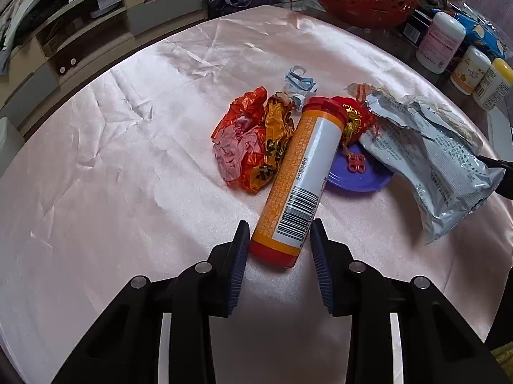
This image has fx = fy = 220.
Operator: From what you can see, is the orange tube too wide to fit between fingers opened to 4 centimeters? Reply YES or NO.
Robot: NO.
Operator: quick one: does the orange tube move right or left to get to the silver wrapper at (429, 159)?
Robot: Right.
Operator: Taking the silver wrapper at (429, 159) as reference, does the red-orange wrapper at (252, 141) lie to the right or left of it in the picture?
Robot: Left.
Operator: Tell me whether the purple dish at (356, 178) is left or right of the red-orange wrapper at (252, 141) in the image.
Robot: Right.
